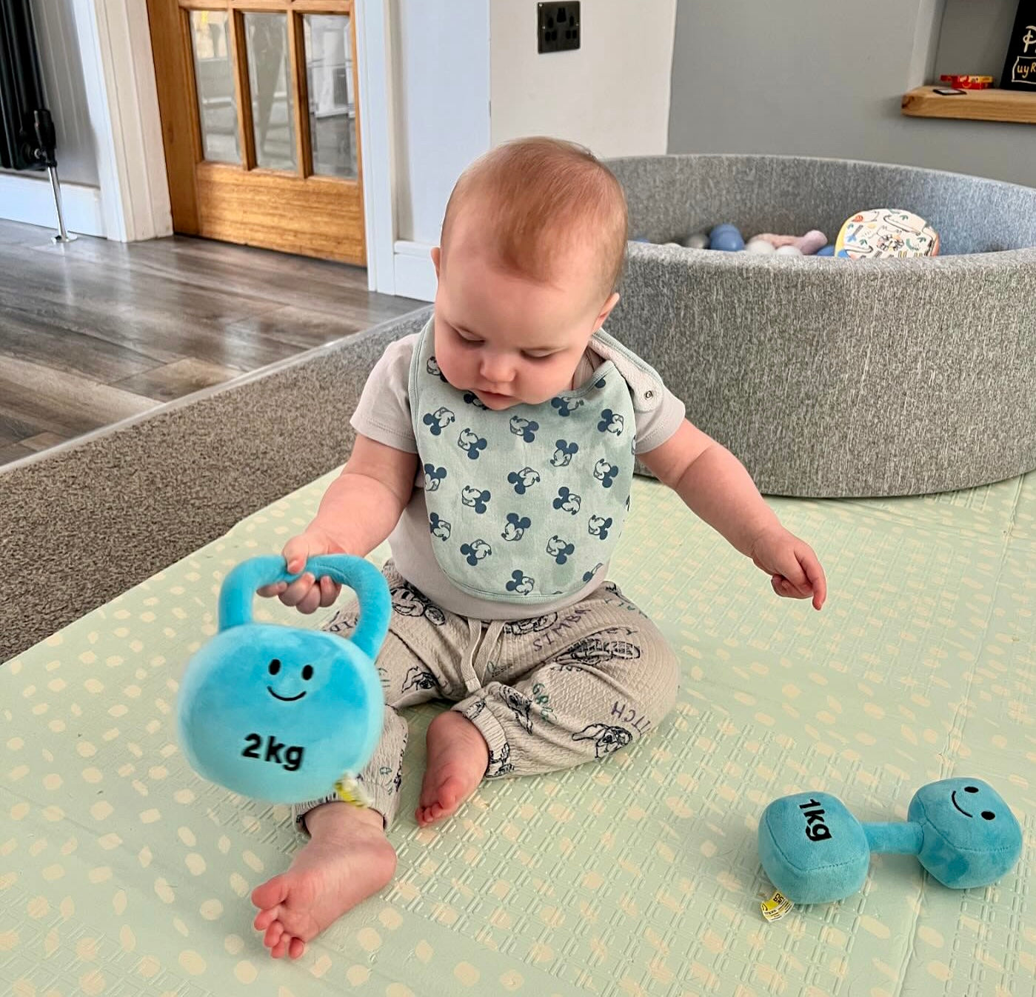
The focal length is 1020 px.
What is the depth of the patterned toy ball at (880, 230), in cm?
160.4
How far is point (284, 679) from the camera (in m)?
0.564
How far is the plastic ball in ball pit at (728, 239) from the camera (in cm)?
182.0
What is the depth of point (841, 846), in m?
0.730
